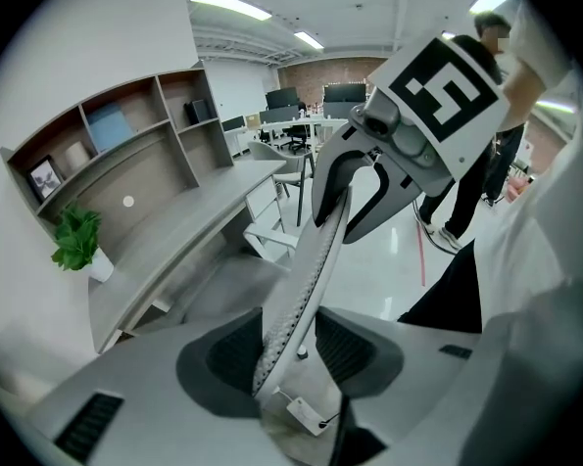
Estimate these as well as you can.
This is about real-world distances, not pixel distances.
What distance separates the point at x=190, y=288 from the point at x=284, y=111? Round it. A string stretched from the point at x=190, y=288 to the point at x=284, y=111 would measure 289 cm.
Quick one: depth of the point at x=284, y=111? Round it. Relative to the camera, the point at x=284, y=111 sits at a depth of 216 cm.
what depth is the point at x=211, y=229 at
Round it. The point at x=211, y=229 is at a depth of 48 cm.
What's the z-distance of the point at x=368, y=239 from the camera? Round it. The point at x=368, y=239 lies at roughly 120 cm from the camera.
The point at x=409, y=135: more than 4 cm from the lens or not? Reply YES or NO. YES
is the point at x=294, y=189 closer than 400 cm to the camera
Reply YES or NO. YES
